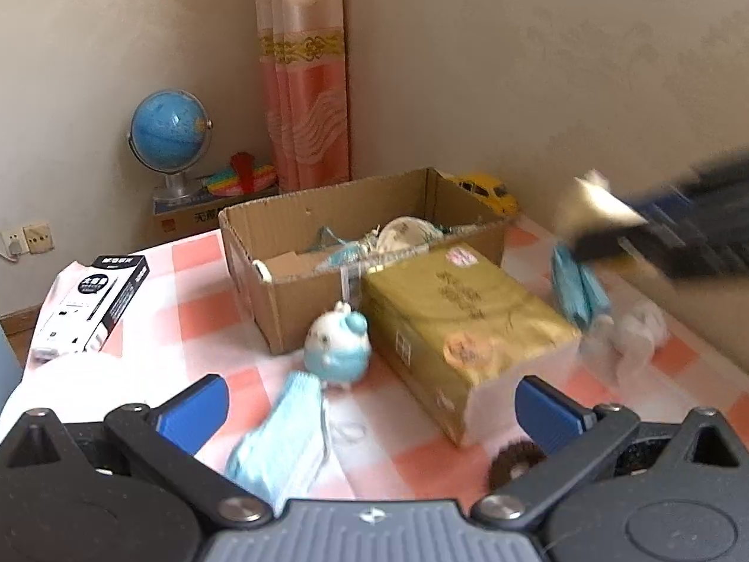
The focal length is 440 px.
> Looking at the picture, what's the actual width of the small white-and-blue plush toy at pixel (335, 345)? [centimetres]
4.4 cm.
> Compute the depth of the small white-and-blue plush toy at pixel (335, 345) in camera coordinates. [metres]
0.283 m.
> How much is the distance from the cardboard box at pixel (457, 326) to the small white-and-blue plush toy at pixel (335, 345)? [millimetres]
79 mm.
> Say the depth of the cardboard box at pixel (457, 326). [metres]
0.264 m.
